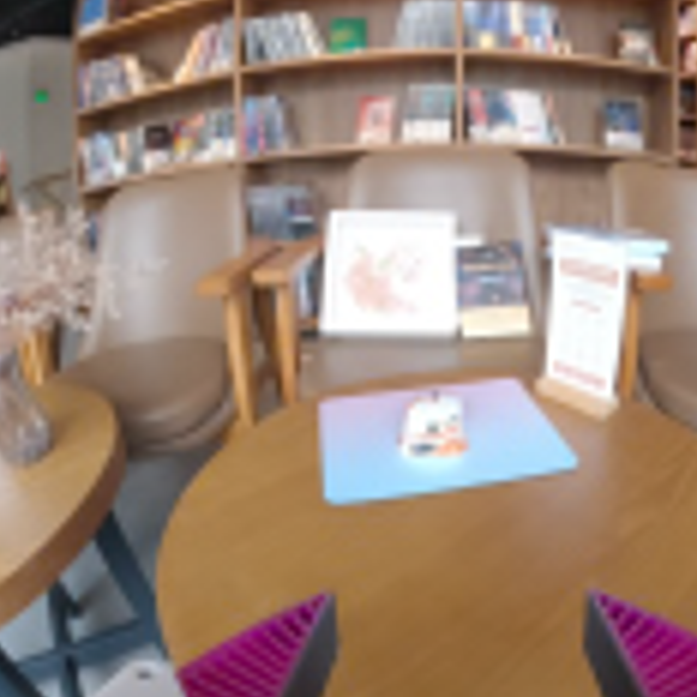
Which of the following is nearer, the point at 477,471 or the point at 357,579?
the point at 357,579

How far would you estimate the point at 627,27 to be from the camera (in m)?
1.738

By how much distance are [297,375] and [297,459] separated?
0.521m

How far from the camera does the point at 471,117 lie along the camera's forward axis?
1.813 metres

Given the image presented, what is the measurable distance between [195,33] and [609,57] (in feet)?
6.024

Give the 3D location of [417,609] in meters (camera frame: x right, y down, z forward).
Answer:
(0.046, 0.196, 0.360)

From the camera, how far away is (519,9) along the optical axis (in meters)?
1.595

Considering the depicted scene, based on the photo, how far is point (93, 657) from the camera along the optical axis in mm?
758

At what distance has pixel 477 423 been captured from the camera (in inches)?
23.04

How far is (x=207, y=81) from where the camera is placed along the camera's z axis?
6.324 feet

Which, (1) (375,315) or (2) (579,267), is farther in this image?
(1) (375,315)

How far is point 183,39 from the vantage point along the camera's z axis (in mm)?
2021

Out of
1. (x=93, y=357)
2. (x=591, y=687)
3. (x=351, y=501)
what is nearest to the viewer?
(x=591, y=687)

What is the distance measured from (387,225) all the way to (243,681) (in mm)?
1107

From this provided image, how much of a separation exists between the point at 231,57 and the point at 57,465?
181.3 cm

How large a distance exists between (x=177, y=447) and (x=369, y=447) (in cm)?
51.3

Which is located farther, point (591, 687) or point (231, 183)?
point (231, 183)

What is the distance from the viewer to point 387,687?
29.9 cm

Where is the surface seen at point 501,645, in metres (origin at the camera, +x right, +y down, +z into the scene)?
(0.100, 0.209, 0.316)

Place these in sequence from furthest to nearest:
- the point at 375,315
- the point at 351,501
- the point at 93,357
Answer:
the point at 93,357
the point at 375,315
the point at 351,501

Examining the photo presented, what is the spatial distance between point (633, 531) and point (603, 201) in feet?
6.962

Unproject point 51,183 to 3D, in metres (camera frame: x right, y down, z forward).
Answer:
(-3.323, -1.821, 4.775)

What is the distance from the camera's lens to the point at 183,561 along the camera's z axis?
1.413ft
